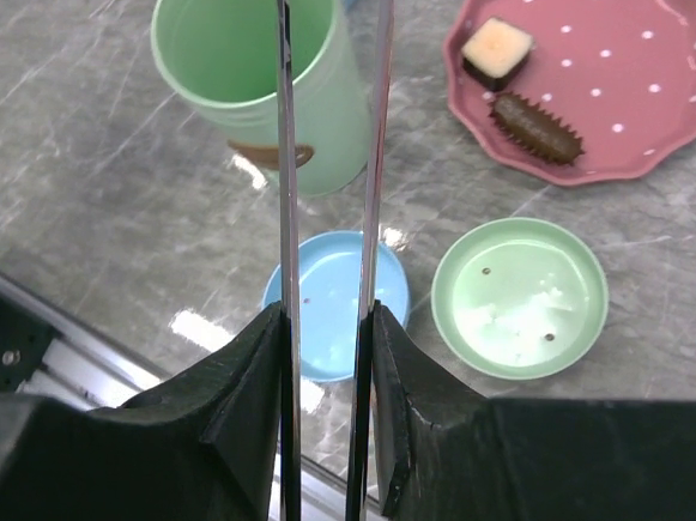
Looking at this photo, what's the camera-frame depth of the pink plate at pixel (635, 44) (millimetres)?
approx. 355 millimetres

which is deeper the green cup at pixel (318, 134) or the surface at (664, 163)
the surface at (664, 163)

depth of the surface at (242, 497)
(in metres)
approx. 0.079 metres

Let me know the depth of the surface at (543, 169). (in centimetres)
approx. 34.4 centimetres

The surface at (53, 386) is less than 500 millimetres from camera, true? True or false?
true

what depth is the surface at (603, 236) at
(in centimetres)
approx. 34.6 centimetres

